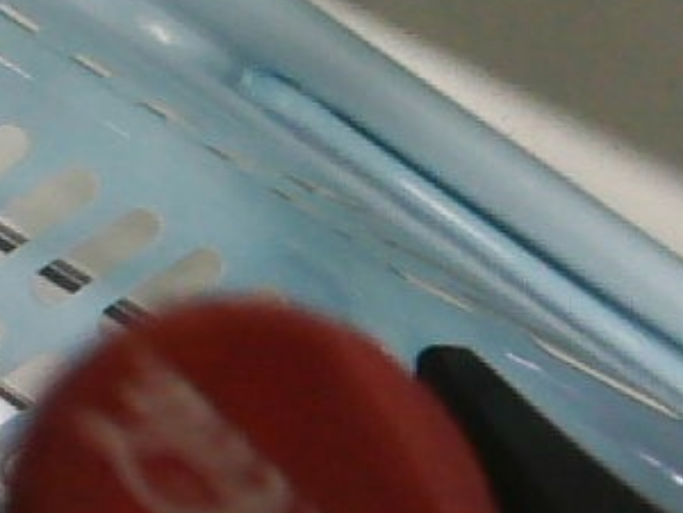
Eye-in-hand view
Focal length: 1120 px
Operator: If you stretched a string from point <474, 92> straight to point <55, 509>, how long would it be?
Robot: 21.2 cm
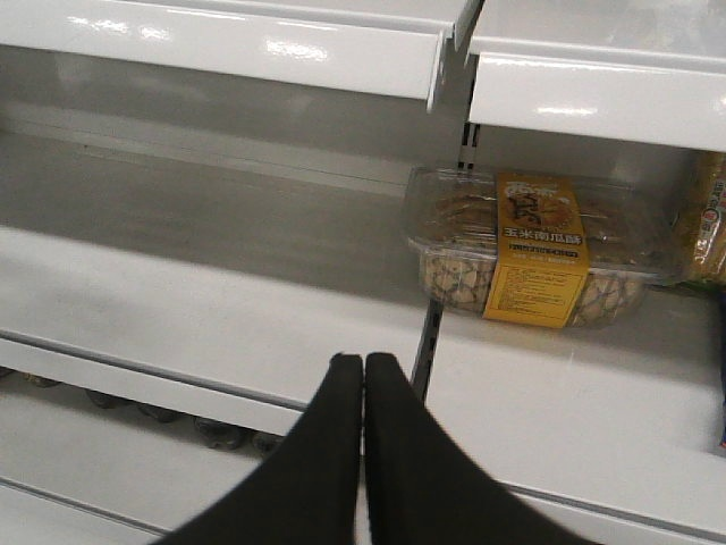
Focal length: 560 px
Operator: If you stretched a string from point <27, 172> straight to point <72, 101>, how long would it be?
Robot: 11.3 cm
